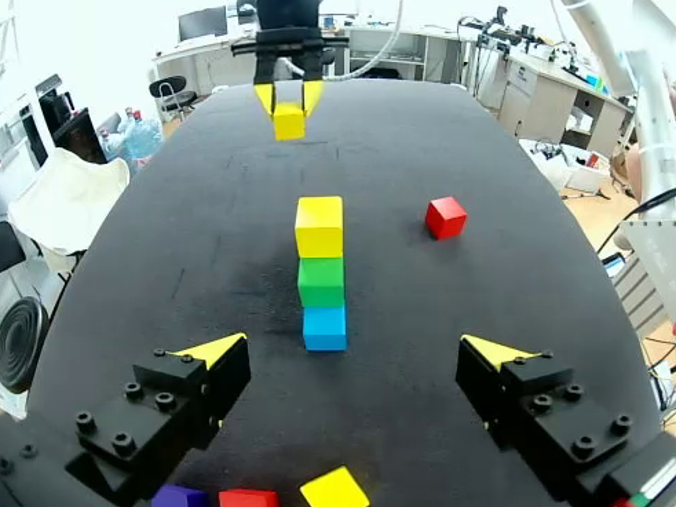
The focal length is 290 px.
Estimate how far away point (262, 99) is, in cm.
26.6
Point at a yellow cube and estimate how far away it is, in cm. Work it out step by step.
Location: (318, 214)
Endpoints: (318, 197), (318, 256)
Apparent span = 256 - 197 = 59 px
Real span ≈ 4.2 cm
Depth = focal length * real span / apparent span = 290 * 4.2 / 59 = 20.6 cm
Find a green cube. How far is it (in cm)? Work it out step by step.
Location: (321, 276)
Endpoints: (320, 259), (320, 306)
Apparent span = 306 - 259 = 47 px
Real span ≈ 3.4 cm
Depth = focal length * real span / apparent span = 290 * 3.4 / 47 = 21.0 cm
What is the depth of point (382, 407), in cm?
18.4
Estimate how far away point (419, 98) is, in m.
0.595
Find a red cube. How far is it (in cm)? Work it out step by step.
Location: (446, 216)
Endpoints: (446, 197), (446, 237)
Apparent span = 237 - 197 = 40 px
Real span ≈ 4.2 cm
Depth = focal length * real span / apparent span = 290 * 4.2 / 40 = 30.4 cm
